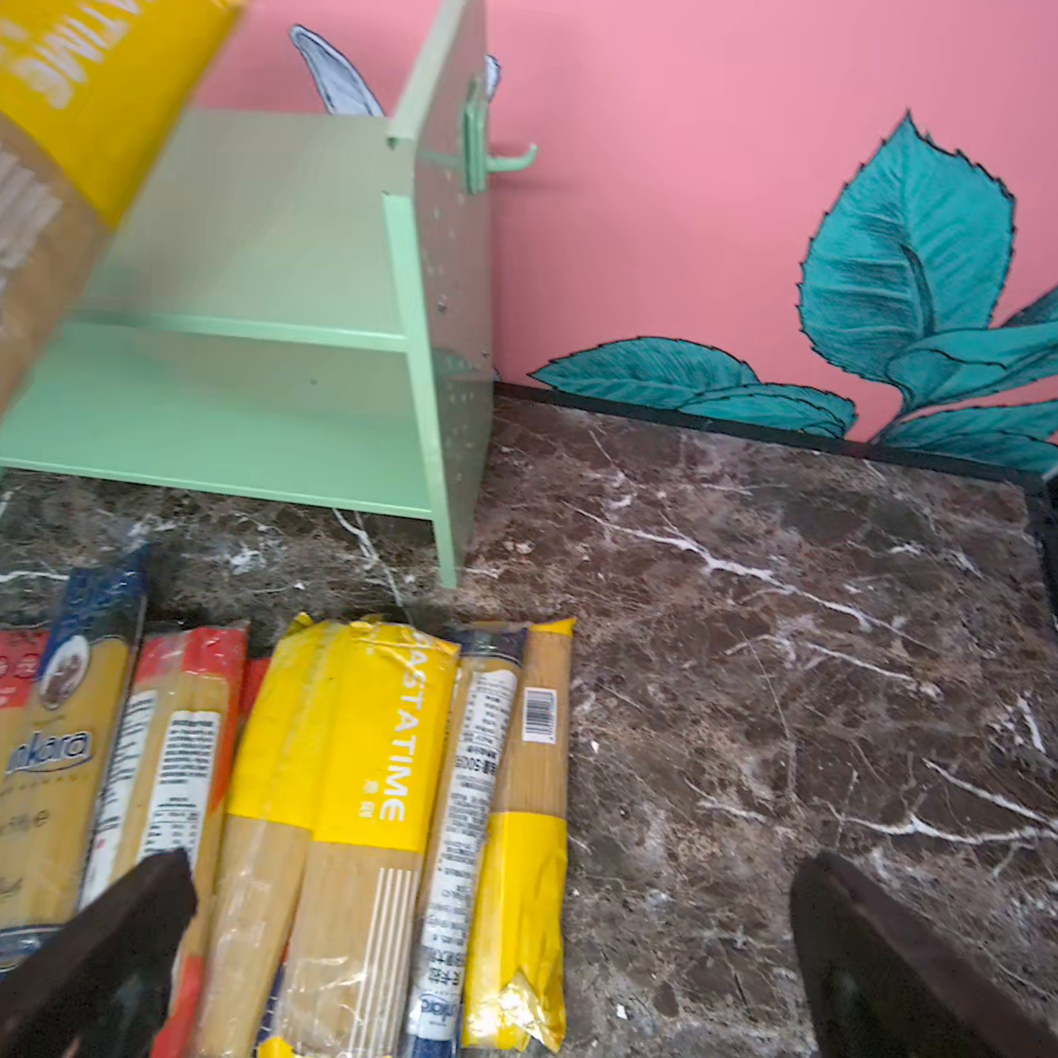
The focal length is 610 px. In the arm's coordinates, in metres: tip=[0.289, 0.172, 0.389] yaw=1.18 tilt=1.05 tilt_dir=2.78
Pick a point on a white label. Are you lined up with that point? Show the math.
White label: pixel (438, 973)
Where the gripper would land if lowered straight down: (512, 947)
Error right in the image ≈ -0.044 m
Error up in the image ≈ -0.013 m
Image right, in the arm's axes = (cos(yaw), sin(yaw)) = (cos(1.18), sin(1.18)) = (0.381, 0.925)
Image up, in the arm's axes = (-sin(yaw), cos(yaw)) = (-0.925, 0.381)
Move = error right × image right + error up × image up = -0.044 × (0.381, 0.925) + (-0.013) × (-0.925, 0.381) = (-0.005, -0.046) m
New position = tip + move = (0.289, 0.172) + (-0.005, -0.046) = (0.284, 0.126) m
Length of the move = √((-0.005)² + (-0.046)²) = 0.046 m
Lined up (within 0.02 m)? 0.046 ≥ 0.02, so no
